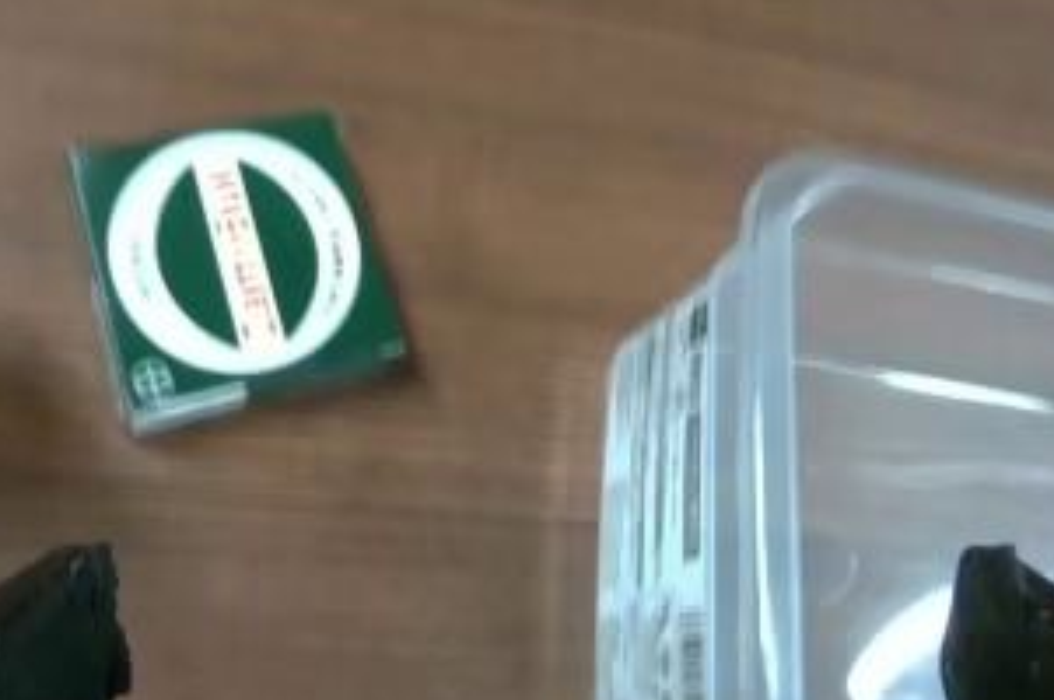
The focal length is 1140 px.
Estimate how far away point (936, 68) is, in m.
0.396
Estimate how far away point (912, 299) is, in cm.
29.0
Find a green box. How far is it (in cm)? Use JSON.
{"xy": [246, 316], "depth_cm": 25.2}
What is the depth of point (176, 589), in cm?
25.0
